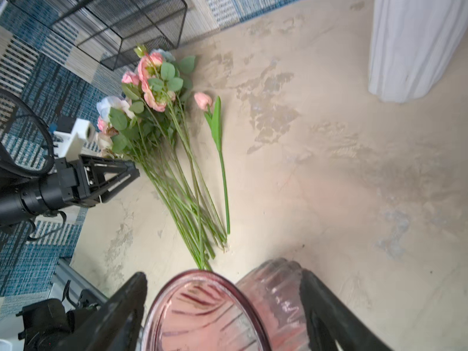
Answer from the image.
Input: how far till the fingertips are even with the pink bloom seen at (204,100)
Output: About 17.1 in along the axis.
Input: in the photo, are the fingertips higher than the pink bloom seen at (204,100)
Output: No.
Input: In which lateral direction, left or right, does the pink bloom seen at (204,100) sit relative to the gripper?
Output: Left, no doubt.
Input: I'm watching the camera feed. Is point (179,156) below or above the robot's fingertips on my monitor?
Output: In the picture, point (179,156) is above the robot's fingertips.
